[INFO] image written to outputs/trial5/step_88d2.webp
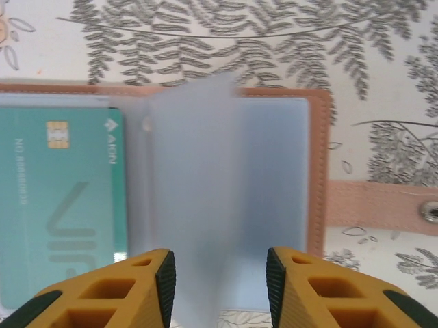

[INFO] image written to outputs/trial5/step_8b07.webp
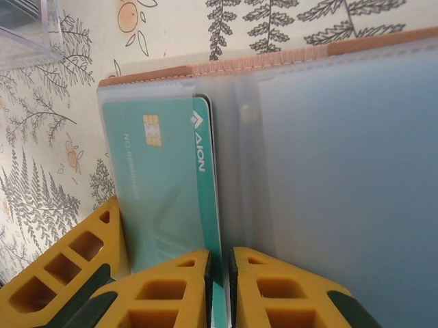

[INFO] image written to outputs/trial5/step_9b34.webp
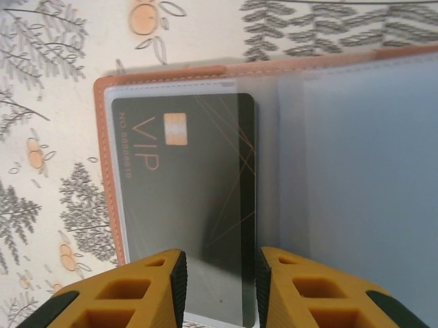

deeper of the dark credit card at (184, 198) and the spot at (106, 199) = spot at (106, 199)
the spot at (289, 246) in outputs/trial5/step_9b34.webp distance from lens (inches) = 3.8
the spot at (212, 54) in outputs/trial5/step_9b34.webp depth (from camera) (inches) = 3.7
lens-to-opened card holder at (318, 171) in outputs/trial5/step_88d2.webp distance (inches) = 4.9
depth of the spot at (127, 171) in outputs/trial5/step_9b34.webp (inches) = 4.3
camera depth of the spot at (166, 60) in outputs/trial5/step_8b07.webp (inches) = 4.0
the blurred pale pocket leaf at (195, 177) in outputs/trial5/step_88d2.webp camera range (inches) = 4.8
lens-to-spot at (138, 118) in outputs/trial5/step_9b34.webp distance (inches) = 4.1
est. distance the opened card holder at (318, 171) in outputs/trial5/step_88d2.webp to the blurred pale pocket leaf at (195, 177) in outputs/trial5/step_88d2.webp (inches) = 2.2
